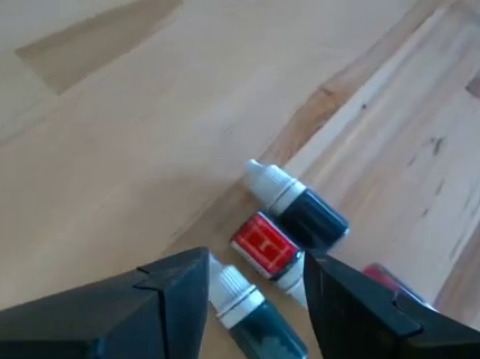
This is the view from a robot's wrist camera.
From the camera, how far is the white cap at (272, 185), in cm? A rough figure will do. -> 14 cm
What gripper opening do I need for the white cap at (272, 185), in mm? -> 15 mm
